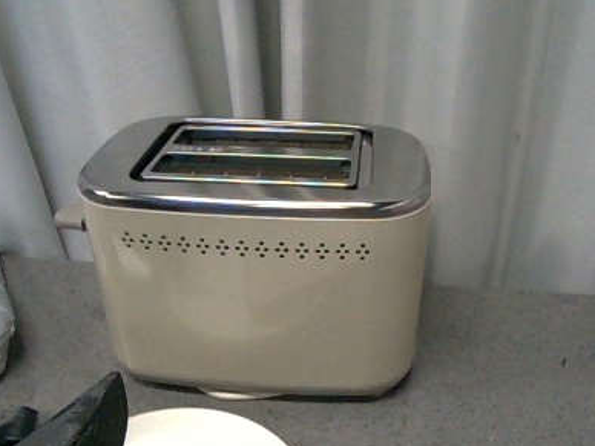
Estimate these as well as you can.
Operator: Grasp planning: width of the toaster? Tell me briefly.
Robot: 23.6 cm, roughly.
Operator: What's the distance to the plate from the camera position? Tell me briefly.
Robot: About 44.4 cm from the camera.
Operator: Work out how far the toaster is from the camera's viewpoint. Answer in a sentence.
Robot: Its depth is about 40.9 cm.
